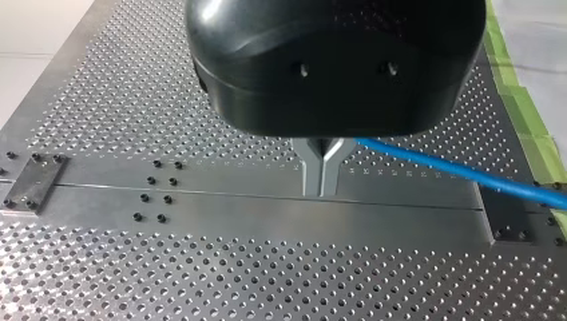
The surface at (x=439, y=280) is 0.00 m above the tabletop.
